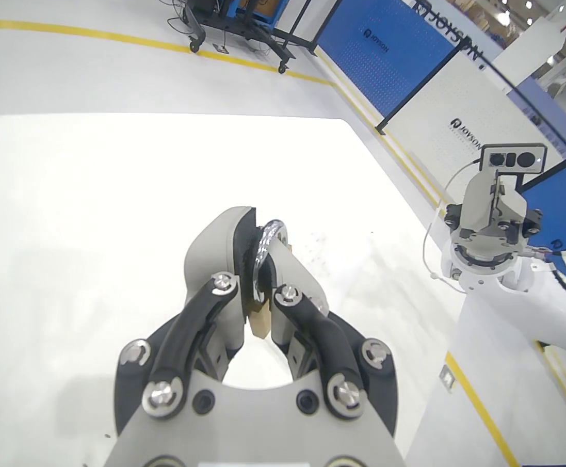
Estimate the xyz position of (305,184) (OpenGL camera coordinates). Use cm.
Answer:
(4.3, 9.4, -47.8)

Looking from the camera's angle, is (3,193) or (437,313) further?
(437,313)

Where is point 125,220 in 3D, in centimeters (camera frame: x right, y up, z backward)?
(-17.4, 1.5, -25.5)

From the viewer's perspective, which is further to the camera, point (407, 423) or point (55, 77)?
point (55, 77)

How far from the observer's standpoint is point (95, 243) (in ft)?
0.747

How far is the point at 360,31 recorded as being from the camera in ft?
9.709

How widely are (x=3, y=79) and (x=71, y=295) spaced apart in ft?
5.093

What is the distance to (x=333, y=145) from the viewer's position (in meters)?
0.627

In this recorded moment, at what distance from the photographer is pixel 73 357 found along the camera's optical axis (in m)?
0.182

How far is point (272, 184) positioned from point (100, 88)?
1439 millimetres

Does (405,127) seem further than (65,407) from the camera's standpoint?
Yes

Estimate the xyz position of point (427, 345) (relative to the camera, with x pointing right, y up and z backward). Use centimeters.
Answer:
(27.3, -21.1, -47.7)

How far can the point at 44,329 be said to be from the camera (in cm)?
17.8

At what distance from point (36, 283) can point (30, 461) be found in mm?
133

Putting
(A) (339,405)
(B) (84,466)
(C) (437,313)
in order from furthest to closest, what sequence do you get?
1. (C) (437,313)
2. (B) (84,466)
3. (A) (339,405)

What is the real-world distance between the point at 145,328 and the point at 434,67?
3499mm

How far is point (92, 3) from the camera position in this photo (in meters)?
1.497

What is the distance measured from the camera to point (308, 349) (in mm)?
81

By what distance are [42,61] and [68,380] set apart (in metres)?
1.764

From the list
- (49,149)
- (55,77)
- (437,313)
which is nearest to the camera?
(49,149)

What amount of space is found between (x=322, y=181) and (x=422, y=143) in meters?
3.006

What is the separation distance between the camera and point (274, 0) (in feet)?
8.363

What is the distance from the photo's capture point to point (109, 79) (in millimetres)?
1273
